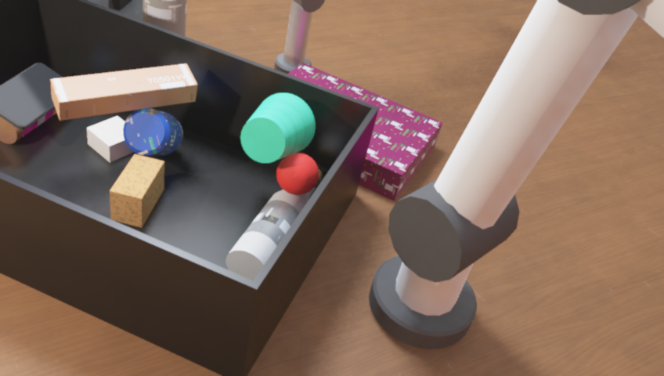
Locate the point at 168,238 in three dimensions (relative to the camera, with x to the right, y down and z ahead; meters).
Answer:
(-0.228, 0.071, 0.950)

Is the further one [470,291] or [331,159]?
[331,159]

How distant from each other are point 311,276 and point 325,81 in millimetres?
434

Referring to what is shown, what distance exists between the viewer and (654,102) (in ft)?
5.021

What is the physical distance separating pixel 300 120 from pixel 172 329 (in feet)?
1.107

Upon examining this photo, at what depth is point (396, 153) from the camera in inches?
43.67

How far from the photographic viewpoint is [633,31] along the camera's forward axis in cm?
181.9

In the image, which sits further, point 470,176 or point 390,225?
point 390,225

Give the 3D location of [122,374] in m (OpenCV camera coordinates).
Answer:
(-0.241, 0.214, 0.781)

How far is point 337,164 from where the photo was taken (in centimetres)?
87.1

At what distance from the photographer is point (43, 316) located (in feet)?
2.693

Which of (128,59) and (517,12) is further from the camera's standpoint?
(517,12)

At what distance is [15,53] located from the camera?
110.7 centimetres

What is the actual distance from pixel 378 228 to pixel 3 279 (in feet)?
1.718

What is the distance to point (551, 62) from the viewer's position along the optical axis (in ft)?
2.033

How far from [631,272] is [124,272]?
77.1 centimetres

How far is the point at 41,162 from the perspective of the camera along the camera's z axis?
3.353ft
